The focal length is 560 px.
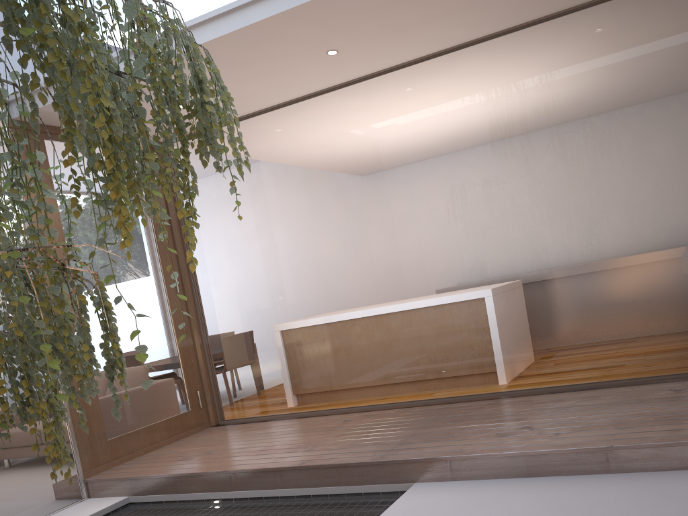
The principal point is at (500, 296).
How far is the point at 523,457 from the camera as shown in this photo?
111 inches

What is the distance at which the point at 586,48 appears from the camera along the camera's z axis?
11.8 feet

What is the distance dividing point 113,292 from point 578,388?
139 inches

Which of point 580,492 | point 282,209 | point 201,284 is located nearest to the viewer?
point 580,492

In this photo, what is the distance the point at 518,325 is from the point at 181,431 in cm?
293

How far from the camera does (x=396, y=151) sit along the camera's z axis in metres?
4.10

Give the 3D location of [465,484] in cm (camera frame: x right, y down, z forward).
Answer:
(-17, 96, 288)

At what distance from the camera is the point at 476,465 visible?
9.52 ft

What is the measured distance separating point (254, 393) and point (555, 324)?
8.78ft

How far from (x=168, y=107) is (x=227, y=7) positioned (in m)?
2.00

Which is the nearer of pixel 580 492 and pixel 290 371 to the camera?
pixel 580 492

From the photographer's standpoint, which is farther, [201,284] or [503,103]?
[201,284]

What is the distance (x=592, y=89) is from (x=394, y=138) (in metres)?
1.45

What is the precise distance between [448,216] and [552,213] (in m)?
0.76

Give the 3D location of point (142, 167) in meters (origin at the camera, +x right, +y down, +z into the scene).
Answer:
(-1.05, -0.37, 1.63)

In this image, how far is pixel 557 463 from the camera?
109 inches

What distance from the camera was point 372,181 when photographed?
4.19m

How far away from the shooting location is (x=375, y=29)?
11.1 feet

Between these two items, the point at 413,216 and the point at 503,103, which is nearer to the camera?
the point at 503,103

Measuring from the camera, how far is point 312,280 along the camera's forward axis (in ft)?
14.6

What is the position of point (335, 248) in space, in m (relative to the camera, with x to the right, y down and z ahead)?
(-1.30, -0.36, 4.36)

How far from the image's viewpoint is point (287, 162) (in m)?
4.41

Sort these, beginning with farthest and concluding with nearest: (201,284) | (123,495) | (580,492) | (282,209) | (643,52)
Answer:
(201,284) → (282,209) → (123,495) → (643,52) → (580,492)
